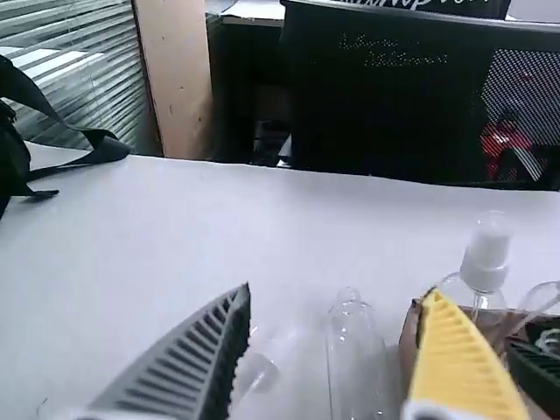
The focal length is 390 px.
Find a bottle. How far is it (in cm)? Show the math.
Pixel: (362, 387)
Opposite edges: (327, 355), (386, 352)
Apparent span = √((386 − 327)² + (355 − 352)²) = 59 px
Physical span ≈ 4.2 cm
Depth = focal length × physical span ÷ apparent span = 390 × 4.2 ÷ 59 = 27.8 cm
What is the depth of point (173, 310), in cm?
28.9
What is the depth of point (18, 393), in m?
0.241
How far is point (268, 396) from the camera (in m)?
0.249
